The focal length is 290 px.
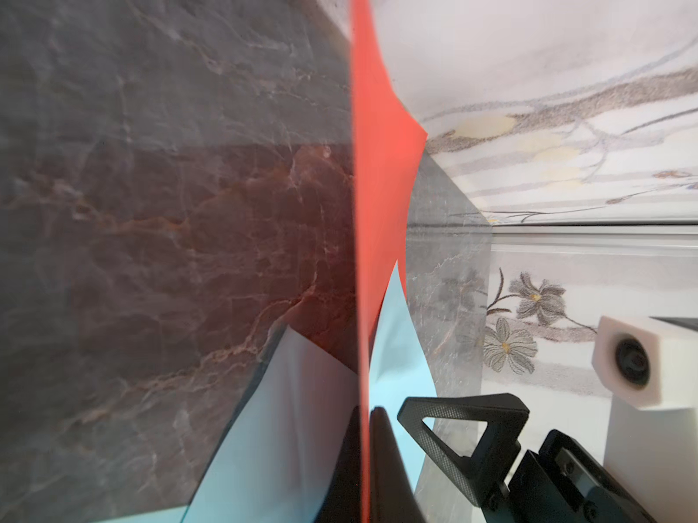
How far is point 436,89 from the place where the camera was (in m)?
0.191

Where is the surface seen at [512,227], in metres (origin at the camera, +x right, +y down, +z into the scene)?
(0.311, -0.060, 0.538)

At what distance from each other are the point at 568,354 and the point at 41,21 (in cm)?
67.2

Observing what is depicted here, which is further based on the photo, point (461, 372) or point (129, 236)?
point (461, 372)

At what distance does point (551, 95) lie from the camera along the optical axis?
187 mm

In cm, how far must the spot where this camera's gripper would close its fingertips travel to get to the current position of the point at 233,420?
5.6

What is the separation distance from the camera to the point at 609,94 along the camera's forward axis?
0.594ft

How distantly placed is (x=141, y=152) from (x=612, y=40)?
219 millimetres

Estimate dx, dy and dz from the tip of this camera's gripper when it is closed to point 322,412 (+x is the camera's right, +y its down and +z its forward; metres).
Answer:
(-0.019, 0.028, 0.066)

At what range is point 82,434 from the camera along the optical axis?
0.082m

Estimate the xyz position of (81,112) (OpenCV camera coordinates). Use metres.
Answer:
(-0.068, -0.035, 0.078)

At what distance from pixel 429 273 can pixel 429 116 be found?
0.132 meters

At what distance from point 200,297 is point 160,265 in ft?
0.054

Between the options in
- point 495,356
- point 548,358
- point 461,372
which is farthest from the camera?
point 495,356

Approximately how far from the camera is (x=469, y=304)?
0.409 meters

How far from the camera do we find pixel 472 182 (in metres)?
0.347

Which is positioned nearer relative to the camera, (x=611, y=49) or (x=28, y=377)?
(x=28, y=377)

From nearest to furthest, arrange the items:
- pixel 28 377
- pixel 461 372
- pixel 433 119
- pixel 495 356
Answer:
pixel 28 377 → pixel 433 119 → pixel 461 372 → pixel 495 356

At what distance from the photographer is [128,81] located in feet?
0.279

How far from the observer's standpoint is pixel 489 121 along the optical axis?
8.74 inches

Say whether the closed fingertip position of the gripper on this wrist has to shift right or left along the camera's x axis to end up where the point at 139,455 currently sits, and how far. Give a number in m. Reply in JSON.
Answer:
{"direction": "left", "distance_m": 0.069}

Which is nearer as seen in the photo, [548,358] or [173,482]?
[173,482]

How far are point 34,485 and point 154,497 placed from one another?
32mm

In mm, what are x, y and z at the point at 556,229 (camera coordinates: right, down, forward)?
(370, -53, 501)

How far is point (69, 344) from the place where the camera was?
7.9 cm

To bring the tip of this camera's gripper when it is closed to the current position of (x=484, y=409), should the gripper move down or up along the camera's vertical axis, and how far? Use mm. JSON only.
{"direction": "down", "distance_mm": 35}

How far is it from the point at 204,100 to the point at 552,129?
0.251m
